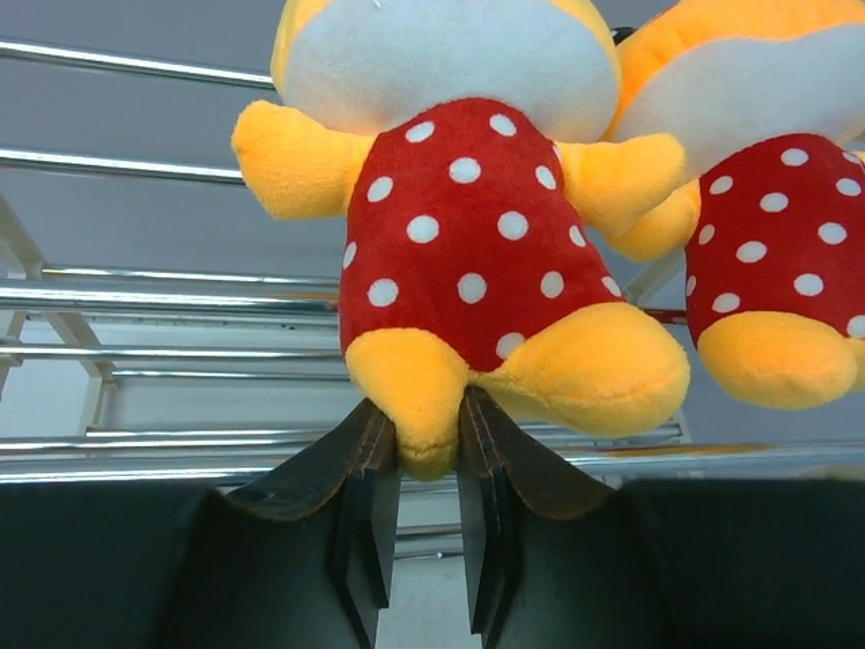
How far must you still advance to be level with the polka-dot doll at (439, 122)? [millimeters]
Along the gripper's pointing direction, the polka-dot doll at (439, 122) lies ahead of the fingertips by 58 mm.
How much do the fingers need to go left or right to get in line with the polka-dot doll at (439, 122)? [millimeters]
The lateral move that lines the hand up with the polka-dot doll at (439, 122) is 6 mm to the right.
